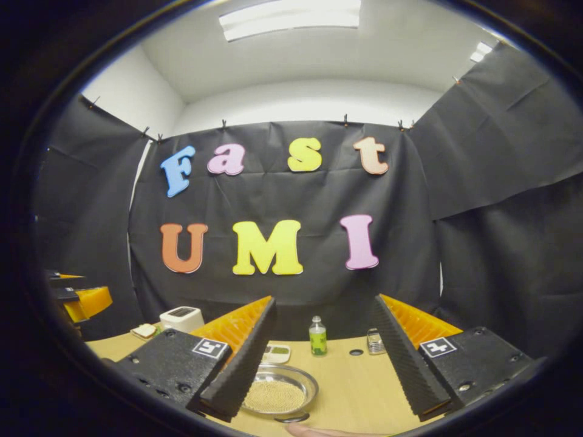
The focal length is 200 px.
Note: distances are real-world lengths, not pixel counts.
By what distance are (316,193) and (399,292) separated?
0.727 metres

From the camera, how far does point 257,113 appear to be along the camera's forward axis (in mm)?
1992

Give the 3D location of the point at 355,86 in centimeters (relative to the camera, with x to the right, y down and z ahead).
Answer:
(79.2, -212.8, 203.1)

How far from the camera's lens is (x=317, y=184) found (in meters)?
1.020

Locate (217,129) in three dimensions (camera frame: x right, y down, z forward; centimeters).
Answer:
(-49.8, -64.3, 107.6)

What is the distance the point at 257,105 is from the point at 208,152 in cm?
152.9

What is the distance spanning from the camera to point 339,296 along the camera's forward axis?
82.7 centimetres

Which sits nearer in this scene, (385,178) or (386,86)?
(385,178)

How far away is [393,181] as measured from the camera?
0.945 meters

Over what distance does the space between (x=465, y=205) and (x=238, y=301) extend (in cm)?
118.2

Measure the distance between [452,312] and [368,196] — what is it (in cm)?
82.8

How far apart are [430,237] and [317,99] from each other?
2148 millimetres

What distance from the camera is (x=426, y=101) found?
1898 millimetres

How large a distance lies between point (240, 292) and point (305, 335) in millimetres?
391

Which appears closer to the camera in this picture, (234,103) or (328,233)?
(328,233)

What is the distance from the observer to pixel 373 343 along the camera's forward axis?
52.1 centimetres

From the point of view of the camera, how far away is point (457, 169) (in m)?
0.643

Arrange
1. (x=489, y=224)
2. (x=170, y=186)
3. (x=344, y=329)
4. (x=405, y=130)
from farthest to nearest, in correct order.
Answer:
(x=405, y=130) > (x=170, y=186) > (x=344, y=329) > (x=489, y=224)

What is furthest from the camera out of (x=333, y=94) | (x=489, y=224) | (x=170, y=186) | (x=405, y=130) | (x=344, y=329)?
(x=333, y=94)

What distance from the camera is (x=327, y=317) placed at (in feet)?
2.625

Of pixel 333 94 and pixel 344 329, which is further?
pixel 333 94

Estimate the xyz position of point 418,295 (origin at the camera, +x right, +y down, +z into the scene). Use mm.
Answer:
(631, 448, 762)

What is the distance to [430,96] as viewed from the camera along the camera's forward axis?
1937 mm
